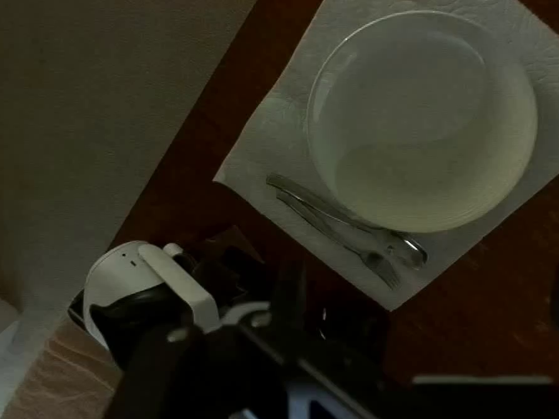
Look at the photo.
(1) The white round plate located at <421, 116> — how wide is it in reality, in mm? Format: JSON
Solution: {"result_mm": 217}
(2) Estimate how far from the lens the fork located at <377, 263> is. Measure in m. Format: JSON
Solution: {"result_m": 0.558}
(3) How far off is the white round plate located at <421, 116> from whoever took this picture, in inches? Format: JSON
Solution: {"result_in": 18.2}
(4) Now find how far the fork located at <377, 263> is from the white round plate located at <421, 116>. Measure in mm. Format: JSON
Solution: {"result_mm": 185}
